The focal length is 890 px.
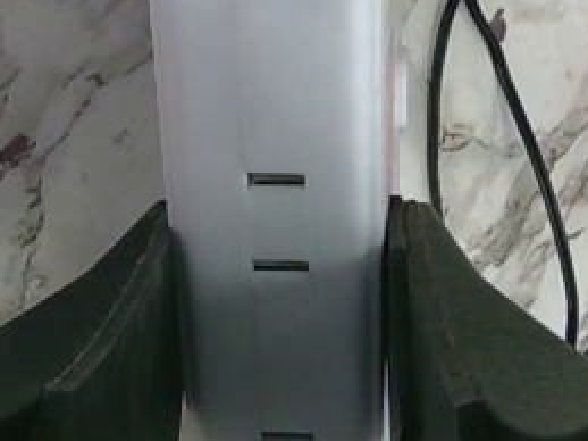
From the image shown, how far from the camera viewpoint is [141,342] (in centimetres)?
10.5

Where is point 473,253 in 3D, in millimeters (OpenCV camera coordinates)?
(53, 9, 265)

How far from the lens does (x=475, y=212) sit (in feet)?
0.851

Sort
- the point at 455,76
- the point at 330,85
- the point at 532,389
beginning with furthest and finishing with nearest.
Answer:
the point at 455,76 > the point at 330,85 > the point at 532,389

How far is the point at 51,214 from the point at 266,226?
6.6 cm

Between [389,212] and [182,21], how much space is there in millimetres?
44

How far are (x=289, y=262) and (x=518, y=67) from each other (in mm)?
150

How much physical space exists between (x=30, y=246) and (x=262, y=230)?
0.068 metres

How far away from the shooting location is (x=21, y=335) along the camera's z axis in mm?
94

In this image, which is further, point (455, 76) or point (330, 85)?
point (455, 76)

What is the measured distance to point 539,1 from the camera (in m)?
0.248

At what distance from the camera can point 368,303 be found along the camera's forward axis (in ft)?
0.424

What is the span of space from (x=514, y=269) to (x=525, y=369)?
20.4 centimetres

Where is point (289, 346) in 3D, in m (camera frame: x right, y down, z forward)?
(-0.001, 0.018, 0.132)

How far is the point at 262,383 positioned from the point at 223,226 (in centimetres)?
2.6

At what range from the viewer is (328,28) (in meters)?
0.111

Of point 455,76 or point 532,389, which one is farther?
point 455,76

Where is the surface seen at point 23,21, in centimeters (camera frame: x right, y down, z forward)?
(-4.8, -3.6, 15.8)

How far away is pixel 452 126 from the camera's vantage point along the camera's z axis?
0.790 ft

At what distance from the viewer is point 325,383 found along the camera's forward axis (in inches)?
5.27

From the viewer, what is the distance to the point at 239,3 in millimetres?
111

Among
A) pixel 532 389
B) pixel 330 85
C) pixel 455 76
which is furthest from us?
pixel 455 76
